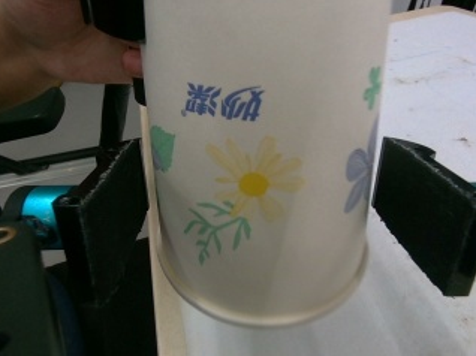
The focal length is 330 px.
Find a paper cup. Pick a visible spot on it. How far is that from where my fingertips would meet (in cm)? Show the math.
Where the fingertips would meet: at (260, 195), depth ≈ 11.2 cm
Paper cup: at (264, 65), depth ≈ 6.5 cm
Forward = object depth - fingertip depth = 6.5 - 11.2 = -4.7 cm
Right of the fingertips ≈ -0.3 cm
Down from the fingertips ≈ -2.9 cm
Total distance = √(forward² + right² + down²) = √((-4.7)² + (-0.3)² + (-2.9)²) = 5.5 cm
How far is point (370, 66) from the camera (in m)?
0.07
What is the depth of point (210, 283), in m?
0.09
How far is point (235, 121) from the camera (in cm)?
7.0
